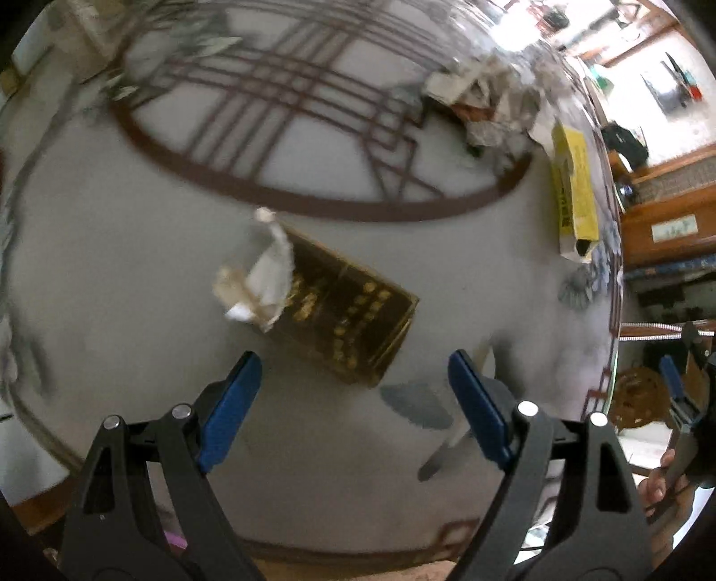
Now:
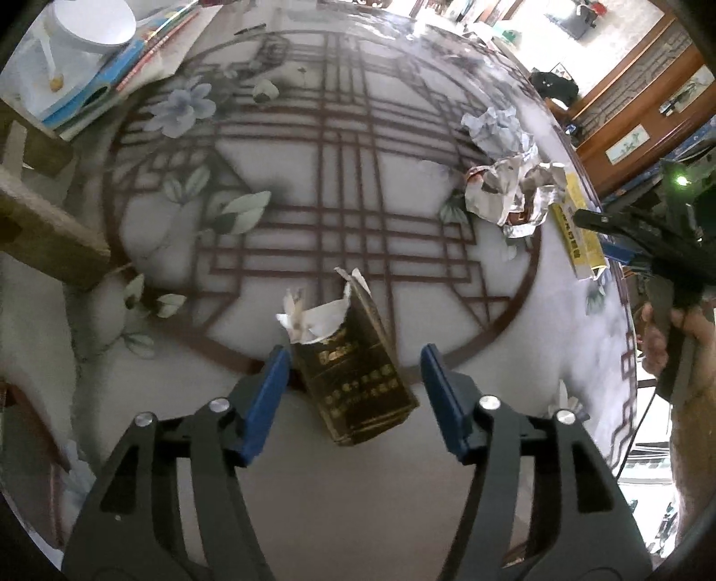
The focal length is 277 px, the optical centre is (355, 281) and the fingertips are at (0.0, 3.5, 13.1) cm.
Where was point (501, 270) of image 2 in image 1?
[444, 165]
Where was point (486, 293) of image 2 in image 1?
[410, 171]
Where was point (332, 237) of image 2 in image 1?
[265, 70]
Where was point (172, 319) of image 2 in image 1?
[119, 100]
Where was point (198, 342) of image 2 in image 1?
[124, 118]
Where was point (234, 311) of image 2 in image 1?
[159, 100]
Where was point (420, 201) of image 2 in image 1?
[374, 76]
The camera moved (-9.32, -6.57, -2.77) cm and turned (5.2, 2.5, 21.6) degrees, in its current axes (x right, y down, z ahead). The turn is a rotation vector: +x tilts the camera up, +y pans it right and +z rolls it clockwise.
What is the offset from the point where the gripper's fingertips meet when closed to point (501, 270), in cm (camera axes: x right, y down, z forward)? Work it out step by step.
Match in image 1: (444, 165)
Lens distortion: too large to triangulate
Estimated depth: about 19.7 cm
Right of the camera: about 11.5 cm
Down from the camera: about -0.9 cm
Offset = (right, down, depth) - fingertips = (11.5, -0.9, 19.7) - (0.0, 3.5, 13.1) = (11.5, -4.4, 6.6) cm
Between the fingers? no
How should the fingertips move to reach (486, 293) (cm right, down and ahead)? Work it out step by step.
Match in image 1: (410, 171)
Lens distortion: too large to triangulate
Estimated depth: about 18.6 cm
Right of the camera: about 9.6 cm
Down from the camera: about 0.8 cm
Offset = (right, down, depth) - fingertips = (9.6, 0.8, 18.6) - (0.0, 3.5, 13.1) = (9.6, -2.7, 5.5) cm
Between the fingers? no
